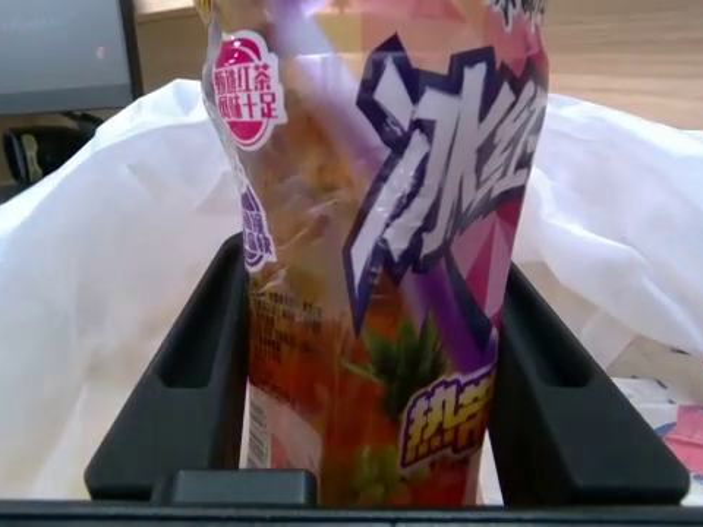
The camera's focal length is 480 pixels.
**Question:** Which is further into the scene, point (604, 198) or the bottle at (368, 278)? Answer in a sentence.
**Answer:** Point (604, 198) is further.

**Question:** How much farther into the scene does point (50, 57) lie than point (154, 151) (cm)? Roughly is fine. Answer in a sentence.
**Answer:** It's 22 centimetres farther away.

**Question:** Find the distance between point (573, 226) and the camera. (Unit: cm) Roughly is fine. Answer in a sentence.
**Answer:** The depth is 20 centimetres.

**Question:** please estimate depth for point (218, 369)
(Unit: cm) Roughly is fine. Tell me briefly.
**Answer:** Somewhere near 8 centimetres.

